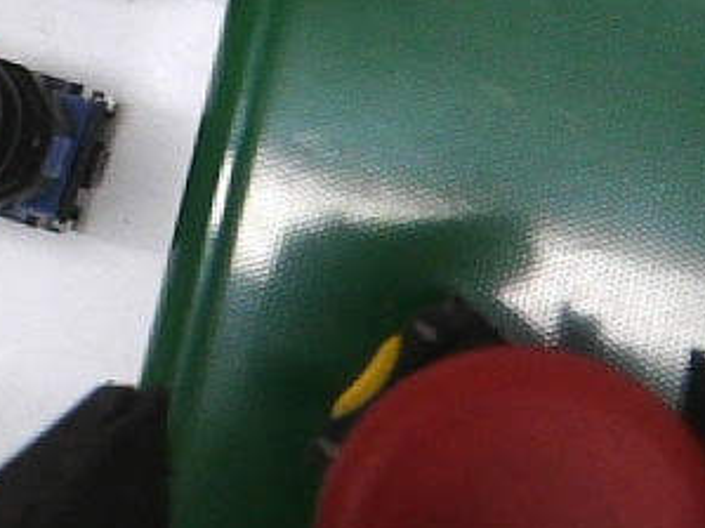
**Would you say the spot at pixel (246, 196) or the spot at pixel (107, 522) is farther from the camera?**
spot at pixel (246, 196)

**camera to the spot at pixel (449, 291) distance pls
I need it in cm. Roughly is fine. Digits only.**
18

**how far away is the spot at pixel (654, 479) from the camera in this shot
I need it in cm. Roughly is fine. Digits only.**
10

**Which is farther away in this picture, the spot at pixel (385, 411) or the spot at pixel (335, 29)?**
spot at pixel (335, 29)

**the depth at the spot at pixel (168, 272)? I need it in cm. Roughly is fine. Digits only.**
18

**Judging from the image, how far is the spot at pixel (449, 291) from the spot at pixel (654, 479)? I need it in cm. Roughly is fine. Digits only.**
8

